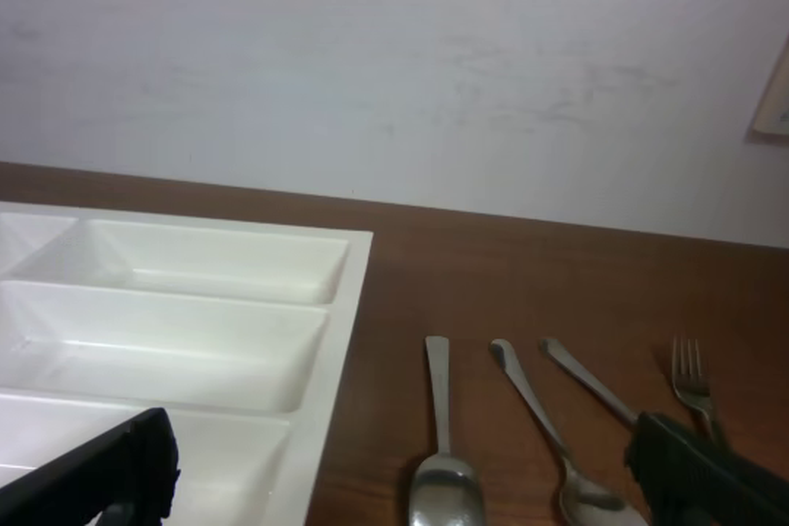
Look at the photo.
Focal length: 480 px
(1) In a selfie-style mirrored version of this photo, is the metal handle at x=550, y=345 on the left side?
Solution: Yes
(2) If a function returns true when its first argument is nearer the camera, does `check(the spoon at x=446, y=498, the metal handle at x=550, y=345)` return true?
Solution: Yes
(3) If the robot visits the fork at x=690, y=379 first and then the metal handle at x=550, y=345, which way does it travel between them, left or right?
Solution: Left
(4) If the fork at x=690, y=379 is nudged a bit to the left in the camera view, does the horizontal gap between it and the spoon at x=446, y=498 shrink?
Solution: Yes
(5) Considering only the metal handle at x=550, y=345 and the spoon at x=446, y=498, is the metal handle at x=550, y=345 in the background or the foreground?
Solution: The background
(6) If a waterline drawn on the image rose steadily from its bottom edge, which of the spoon at x=446, y=498 or the fork at x=690, y=379 would it reach first?
Solution: The spoon
